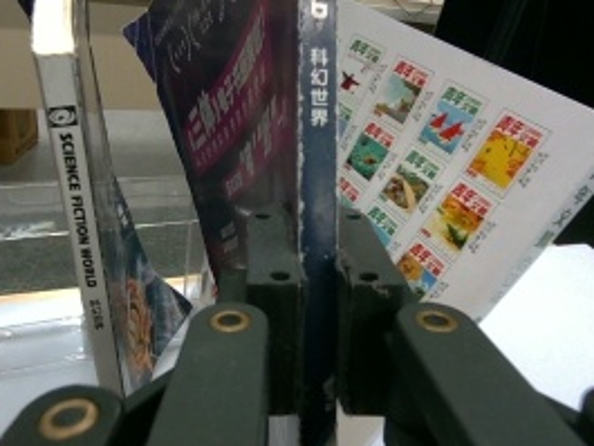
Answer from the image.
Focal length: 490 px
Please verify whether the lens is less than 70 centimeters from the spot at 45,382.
yep
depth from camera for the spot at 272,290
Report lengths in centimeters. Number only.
7.8
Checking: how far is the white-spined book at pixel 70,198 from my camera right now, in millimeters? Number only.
114
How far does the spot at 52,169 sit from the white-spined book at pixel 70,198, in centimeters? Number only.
181.2
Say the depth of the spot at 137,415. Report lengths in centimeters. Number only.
6.5
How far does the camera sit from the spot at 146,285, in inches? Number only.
13.5
